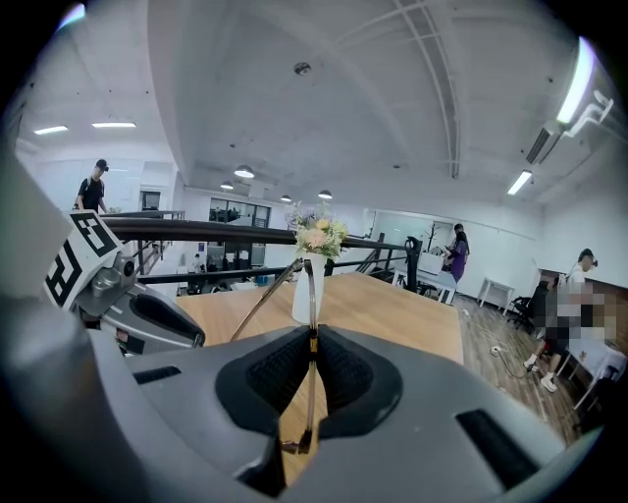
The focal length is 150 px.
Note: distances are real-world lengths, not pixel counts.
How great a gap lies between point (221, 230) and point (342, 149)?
415.0 centimetres

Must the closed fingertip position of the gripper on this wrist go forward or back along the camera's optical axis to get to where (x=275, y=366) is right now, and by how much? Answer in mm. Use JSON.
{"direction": "back", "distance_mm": 41}

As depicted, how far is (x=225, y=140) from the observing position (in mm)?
3085

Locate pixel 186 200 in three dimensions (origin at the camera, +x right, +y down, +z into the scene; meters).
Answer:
(-5.062, -2.017, 4.536)

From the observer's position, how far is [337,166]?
173.87 inches

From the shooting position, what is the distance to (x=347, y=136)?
9.686ft

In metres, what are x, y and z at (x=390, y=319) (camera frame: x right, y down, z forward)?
(0.301, 0.275, 0.537)

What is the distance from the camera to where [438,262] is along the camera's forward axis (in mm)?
1660

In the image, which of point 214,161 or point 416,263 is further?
point 214,161

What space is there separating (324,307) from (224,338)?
37.7cm

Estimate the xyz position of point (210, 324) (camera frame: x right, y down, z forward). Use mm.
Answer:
(-302, 207, 346)

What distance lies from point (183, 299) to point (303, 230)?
0.491 m

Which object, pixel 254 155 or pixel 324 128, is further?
pixel 254 155

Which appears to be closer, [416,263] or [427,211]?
[416,263]

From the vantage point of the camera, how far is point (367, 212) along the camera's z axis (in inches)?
210.57

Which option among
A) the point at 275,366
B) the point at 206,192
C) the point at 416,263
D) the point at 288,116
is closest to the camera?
the point at 275,366

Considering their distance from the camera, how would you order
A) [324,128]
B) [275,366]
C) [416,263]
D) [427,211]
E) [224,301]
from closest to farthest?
[275,366], [224,301], [416,263], [324,128], [427,211]

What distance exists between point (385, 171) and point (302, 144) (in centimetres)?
264.1

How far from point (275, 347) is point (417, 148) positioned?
4.497m

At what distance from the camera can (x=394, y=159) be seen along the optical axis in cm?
344.7

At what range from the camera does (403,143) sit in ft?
9.056

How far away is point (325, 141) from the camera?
3.278 m

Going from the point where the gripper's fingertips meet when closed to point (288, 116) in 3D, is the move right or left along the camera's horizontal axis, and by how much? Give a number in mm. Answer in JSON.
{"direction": "left", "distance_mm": 571}

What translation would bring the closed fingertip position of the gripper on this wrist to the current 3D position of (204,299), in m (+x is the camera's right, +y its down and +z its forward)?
(-0.400, 0.118, 0.345)

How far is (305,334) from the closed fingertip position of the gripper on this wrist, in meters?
0.010

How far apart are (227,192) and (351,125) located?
17.552 feet

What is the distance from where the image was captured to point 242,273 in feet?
2.287
